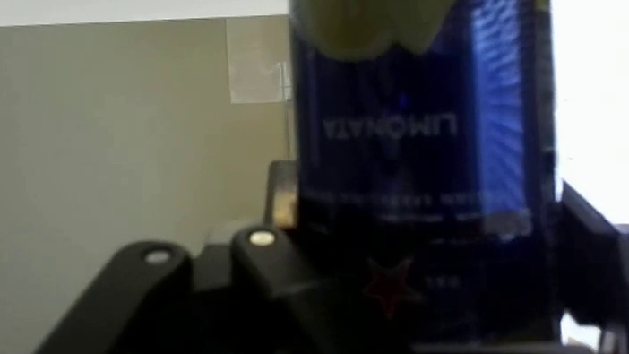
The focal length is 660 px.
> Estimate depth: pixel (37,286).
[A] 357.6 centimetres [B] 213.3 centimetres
[B]
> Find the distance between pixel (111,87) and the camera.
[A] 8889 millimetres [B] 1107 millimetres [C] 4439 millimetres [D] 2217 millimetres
[D]
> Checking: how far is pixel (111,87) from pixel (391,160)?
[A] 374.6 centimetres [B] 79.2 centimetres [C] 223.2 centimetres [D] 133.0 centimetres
[C]
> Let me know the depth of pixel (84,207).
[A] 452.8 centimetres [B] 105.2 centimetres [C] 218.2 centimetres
[C]
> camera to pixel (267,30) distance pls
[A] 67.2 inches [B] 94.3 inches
[B]
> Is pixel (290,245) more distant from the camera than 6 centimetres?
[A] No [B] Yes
[B]
